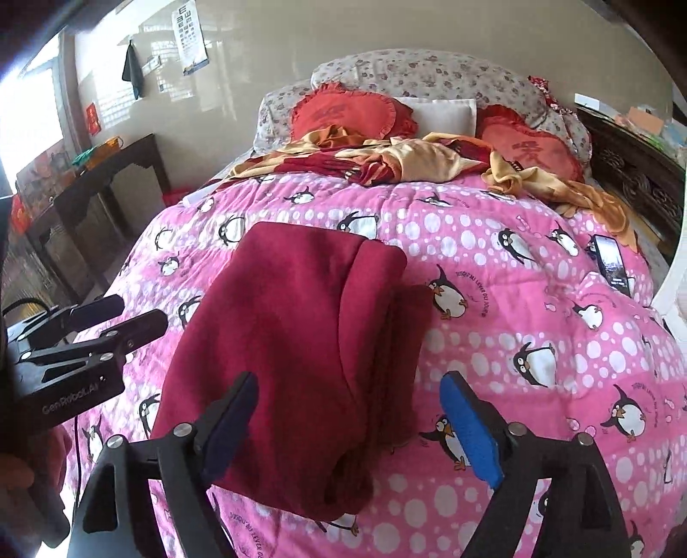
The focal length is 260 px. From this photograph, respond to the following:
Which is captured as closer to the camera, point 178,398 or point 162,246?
point 178,398

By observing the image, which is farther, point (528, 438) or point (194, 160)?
point (194, 160)

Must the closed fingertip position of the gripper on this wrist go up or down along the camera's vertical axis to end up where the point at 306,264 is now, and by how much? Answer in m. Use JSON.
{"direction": "up", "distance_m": 0.072}

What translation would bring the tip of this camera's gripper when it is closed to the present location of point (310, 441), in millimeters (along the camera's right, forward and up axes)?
(-21, 7, -41)

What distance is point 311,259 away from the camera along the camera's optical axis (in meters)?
0.231

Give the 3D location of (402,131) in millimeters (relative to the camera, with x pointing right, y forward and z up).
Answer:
(156, 594, 470)

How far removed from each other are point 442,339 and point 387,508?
0.153 metres

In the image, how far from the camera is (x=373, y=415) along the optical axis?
0.533ft

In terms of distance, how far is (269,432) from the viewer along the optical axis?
0.459ft

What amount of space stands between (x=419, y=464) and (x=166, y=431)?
18.8 cm

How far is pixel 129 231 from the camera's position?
5.574 feet

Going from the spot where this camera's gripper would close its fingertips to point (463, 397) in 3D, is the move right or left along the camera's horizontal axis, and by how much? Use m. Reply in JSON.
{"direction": "right", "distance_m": 0.043}

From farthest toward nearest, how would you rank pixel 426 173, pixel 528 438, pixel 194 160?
pixel 194 160 → pixel 426 173 → pixel 528 438

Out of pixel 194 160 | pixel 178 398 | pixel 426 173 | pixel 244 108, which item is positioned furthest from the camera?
pixel 194 160

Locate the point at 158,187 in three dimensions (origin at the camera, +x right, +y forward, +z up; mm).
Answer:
(-1306, 1389, 821)

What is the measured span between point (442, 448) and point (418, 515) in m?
0.055

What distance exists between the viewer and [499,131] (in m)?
0.621

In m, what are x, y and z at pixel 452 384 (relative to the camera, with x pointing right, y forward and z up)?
(0.044, 0.099, -0.033)

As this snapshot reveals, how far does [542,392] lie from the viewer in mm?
178

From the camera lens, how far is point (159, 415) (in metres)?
0.156

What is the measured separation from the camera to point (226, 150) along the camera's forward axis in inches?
48.37

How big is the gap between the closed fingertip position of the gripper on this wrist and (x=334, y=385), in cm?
3.5

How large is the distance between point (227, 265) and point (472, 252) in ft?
0.844

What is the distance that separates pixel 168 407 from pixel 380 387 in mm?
160

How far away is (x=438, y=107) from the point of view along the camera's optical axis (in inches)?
24.33

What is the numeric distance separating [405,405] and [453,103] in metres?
0.896

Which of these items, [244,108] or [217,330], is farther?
[244,108]
